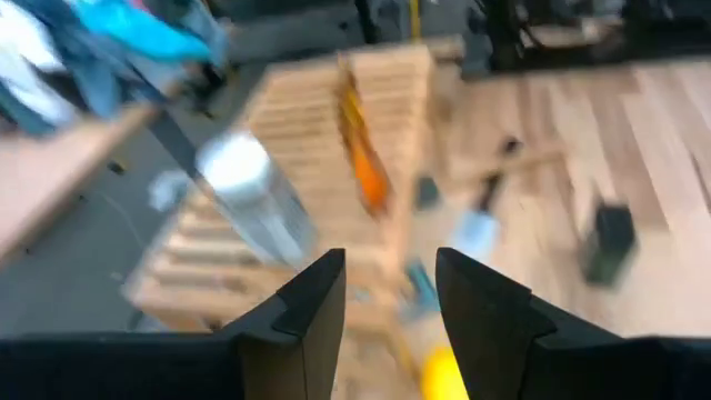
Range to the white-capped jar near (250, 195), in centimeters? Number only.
24.8
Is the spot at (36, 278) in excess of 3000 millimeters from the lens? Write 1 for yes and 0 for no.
0
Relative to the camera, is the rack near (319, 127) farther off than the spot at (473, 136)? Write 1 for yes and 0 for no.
0
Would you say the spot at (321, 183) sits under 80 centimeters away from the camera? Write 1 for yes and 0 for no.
1
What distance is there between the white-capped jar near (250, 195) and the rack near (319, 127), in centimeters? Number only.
21.4
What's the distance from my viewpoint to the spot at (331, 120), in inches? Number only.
17.5
